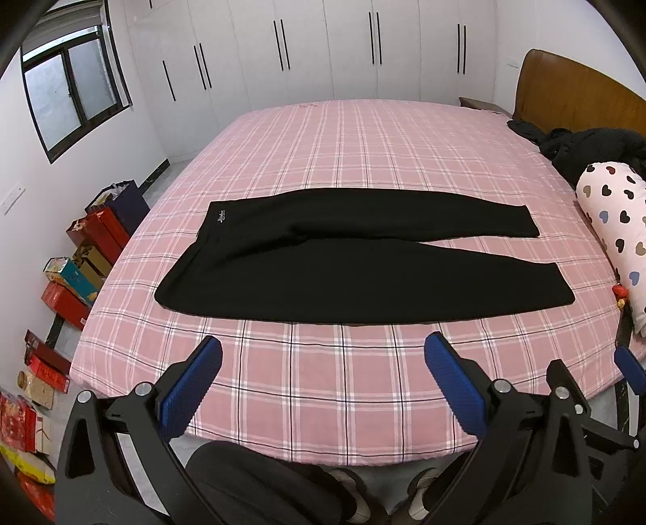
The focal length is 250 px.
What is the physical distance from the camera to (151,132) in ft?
6.606

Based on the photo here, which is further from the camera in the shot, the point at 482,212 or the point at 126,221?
the point at 126,221

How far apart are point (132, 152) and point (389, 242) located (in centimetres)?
277.4

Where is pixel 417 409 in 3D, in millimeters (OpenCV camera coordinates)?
(125, 188, 274)

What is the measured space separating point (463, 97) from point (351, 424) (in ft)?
8.678

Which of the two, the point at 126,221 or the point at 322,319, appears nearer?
the point at 322,319

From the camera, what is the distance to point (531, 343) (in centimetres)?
29.5

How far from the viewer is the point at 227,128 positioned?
1150mm

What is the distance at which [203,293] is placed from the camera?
417mm

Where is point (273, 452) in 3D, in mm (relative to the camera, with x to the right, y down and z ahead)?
(-64, 242, 254)

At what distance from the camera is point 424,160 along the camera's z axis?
68.4 cm

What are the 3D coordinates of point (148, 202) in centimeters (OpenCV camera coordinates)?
(-176.1, -65.2, 201.2)

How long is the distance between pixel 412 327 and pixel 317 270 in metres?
0.186

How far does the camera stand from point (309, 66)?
1.652 m

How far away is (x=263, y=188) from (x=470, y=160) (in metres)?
0.681

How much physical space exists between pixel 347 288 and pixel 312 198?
25.1 cm

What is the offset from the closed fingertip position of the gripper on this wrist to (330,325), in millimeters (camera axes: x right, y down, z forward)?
(12, 53, 238)

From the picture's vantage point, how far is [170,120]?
2.019m

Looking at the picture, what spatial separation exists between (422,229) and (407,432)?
36.4cm

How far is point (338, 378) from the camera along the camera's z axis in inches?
12.44

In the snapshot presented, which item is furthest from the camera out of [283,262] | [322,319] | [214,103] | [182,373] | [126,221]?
[214,103]

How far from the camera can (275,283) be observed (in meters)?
0.422

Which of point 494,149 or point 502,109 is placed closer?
point 494,149

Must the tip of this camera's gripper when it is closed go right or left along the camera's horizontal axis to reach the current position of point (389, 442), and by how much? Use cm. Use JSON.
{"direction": "right", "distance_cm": 8.5}

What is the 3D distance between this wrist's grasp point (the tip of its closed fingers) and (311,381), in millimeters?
223

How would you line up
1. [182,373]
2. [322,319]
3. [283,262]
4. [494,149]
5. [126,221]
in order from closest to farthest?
[182,373], [322,319], [283,262], [494,149], [126,221]

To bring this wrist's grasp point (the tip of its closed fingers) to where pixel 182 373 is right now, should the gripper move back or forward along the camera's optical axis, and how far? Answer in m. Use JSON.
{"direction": "back", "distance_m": 0.047}
